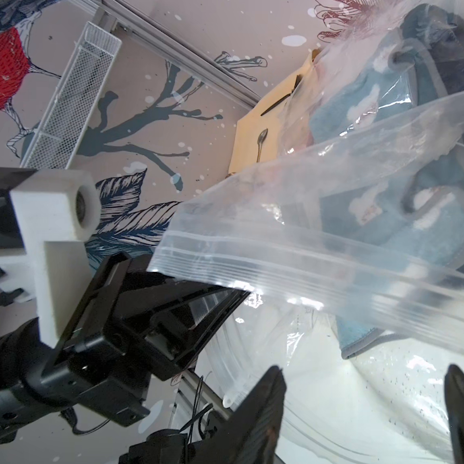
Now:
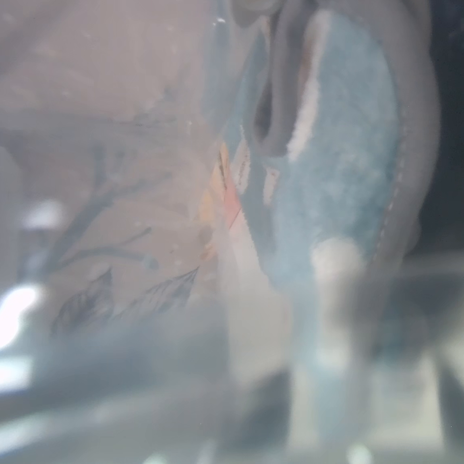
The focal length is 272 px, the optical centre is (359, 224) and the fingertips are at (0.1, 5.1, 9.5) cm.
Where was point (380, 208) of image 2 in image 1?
[444, 262]
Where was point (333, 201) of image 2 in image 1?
[431, 253]
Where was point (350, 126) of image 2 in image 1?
[448, 236]
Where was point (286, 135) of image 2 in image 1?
[416, 217]
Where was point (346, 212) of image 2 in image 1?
[433, 258]
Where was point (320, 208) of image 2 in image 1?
[424, 252]
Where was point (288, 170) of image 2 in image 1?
[412, 229]
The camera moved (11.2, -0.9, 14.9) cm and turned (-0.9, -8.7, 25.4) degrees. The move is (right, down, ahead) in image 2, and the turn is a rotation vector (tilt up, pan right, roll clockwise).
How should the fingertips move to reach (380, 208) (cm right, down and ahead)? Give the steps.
Match in image 1: (444, 262)
Lens distortion: small
Without the rotation = (444, 262) rotated by (0.9, 8.7, -25.4) degrees = (498, 208)
Parallax in x = 498 - 380 = 118 px
Pixels from centre = 498 - 359 = 139 px
Depth = (focal length · move right - pixels from centre · move ahead) / parallax = (272 · 11.2 - 139 · 14.9) / 118 = (3046.4 - 2071.1) / 118 = 975.3 / 118 = 8.3 cm
Right of the camera = (x - centre x) · depth / focal length = (380 - 359) · 8.3 / 272 = 0.6 cm
Down from the camera = (y - centre y) · depth / focal length = (208 - 224) · 8.3 / 272 = -0.5 cm
Offset = (right, down, depth) - fingertips = (0.6, -0.5, 8.3) - (0.1, 5.1, 9.5) = (0.5, -5.6, -1.2) cm
Between the fingers? no
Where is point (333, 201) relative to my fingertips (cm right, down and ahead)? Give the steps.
Match in image 1: (431, 253)
Lens distortion: small
Without the rotation = (431, 253) rotated by (0.9, 8.7, -25.4) degrees = (481, 205)
Parallax in x = 481 - 333 = 148 px
Pixels from centre = 481 - 359 = 122 px
Depth = (focal length · move right - pixels from centre · move ahead) / parallax = (272 · 11.2 - 122 · 14.9) / 148 = (3046.4 - 1817.8) / 148 = 1228.6 / 148 = 8.3 cm
Right of the camera = (x - centre x) · depth / focal length = (333 - 359) · 8.3 / 272 = -0.8 cm
Down from the camera = (y - centre y) · depth / focal length = (201 - 224) · 8.3 / 272 = -0.7 cm
Offset = (right, down, depth) - fingertips = (-0.8, -0.7, 8.3) - (0.1, 5.1, 9.5) = (-0.9, -5.8, -1.2) cm
Between the fingers? no
